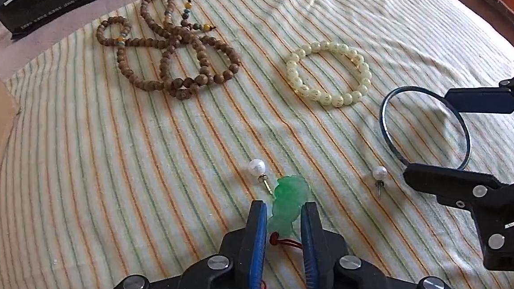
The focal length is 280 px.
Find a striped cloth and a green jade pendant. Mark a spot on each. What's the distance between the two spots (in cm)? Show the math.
Striped cloth: at (102, 171), depth ~ 13.3 cm
Green jade pendant: at (290, 200), depth ~ 11.8 cm
Offset in the image plane ~ 10.6 cm
Depth offset = 13.3 - 11.8 = 1.5 cm
Straight-line distance = sqrt(offset in the image plane**2 + depth offset**2) = sqrt(10.6**2 + 1.5**2) = 10.7 cm
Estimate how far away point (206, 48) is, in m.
0.19
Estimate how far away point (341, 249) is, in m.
0.08
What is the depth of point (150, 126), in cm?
15.1
